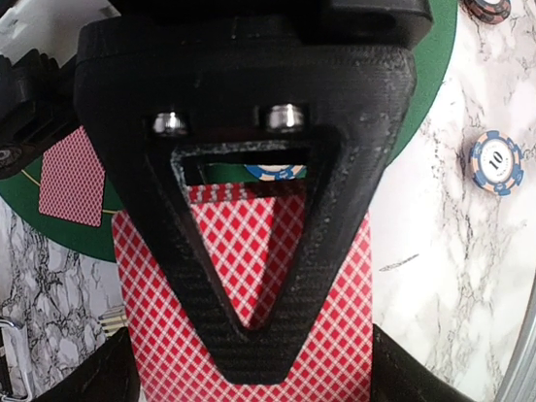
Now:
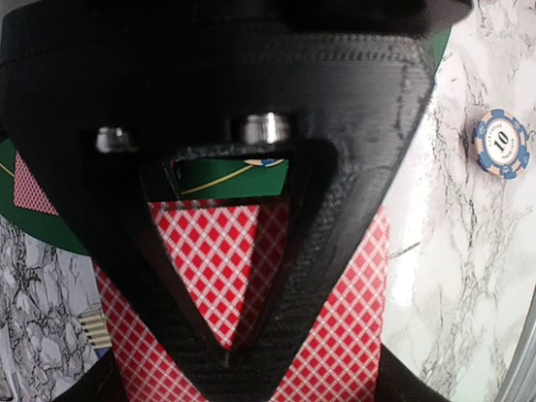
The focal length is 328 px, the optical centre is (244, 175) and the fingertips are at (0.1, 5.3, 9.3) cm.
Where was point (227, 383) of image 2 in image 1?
[246, 358]
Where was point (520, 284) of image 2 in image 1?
[515, 295]
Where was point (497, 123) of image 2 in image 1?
[492, 144]
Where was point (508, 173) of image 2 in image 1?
[502, 190]
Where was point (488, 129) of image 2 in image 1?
[484, 149]
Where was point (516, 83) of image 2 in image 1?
[512, 105]
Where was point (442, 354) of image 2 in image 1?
[439, 360]
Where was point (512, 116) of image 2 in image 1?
[506, 136]
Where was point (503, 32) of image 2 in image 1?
[501, 56]
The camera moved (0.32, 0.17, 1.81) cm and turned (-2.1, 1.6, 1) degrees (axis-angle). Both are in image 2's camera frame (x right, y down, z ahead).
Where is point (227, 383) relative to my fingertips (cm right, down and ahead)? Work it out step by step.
Match in image 1: (246, 358)
Lens distortion: too large to triangulate
Depth by eye ≈ 5.9 cm
Right of the camera ≈ -0.4 cm
Down from the camera ≈ 4.3 cm
Offset = (right, down, depth) - fingertips = (-0.4, 4.3, 5.9) - (0.1, 5.3, 9.3) = (-0.5, -1.0, -3.4) cm
Is that point where the fingertips would close? no
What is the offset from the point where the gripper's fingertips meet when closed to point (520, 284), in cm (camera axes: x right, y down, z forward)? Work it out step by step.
Match in image 1: (515, 295)
Lens distortion: noticeable, but triangulation still works here
With the camera's turn undone = (515, 295) rotated by (2.1, -1.6, -1) degrees = (499, 275)
Disparity in x = 499 - 520 = -21 px
Pixels from centre = 499 - 244 = 255 px
Depth = (focal length * move right - pixels from centre * move ahead) / disparity = (328 * 0.32 - 255 * 1.81) / (-21) = (104.96 - 461.55) / (-21) = -356.59 / (-21) = 17.0 cm
Right of the camera ≈ 20.0 cm
Down from the camera ≈ 7.9 cm
Offset = (right, down, depth) - fingertips = (20.0, 7.9, 17.0) - (0.1, 5.3, 9.3) = (19.9, 2.6, 7.7) cm
Is that point where the fingertips would close? no
